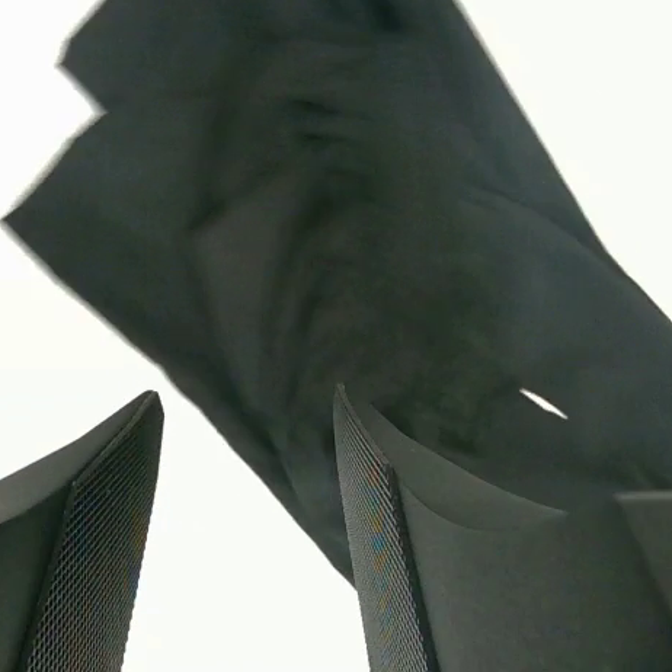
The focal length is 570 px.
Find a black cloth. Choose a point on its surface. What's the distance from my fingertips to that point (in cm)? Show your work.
Where the fingertips would meet: pixel (246, 402), depth ≈ 14.9 cm
Black cloth: pixel (313, 198), depth ≈ 30.9 cm
Ahead = object depth − fingertip depth = 30.9 − 14.9 = 16.0 cm
Right of the fingertips ≈ 3.1 cm
Down from the fingertips ≈ -8.9 cm
Distance = √(ahead² + right² + down²) = √(16.0² + 3.1² + (-8.9)²) = 18.6 cm
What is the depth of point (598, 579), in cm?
3.7
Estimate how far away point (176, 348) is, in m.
0.333
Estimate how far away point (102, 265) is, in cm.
32.7
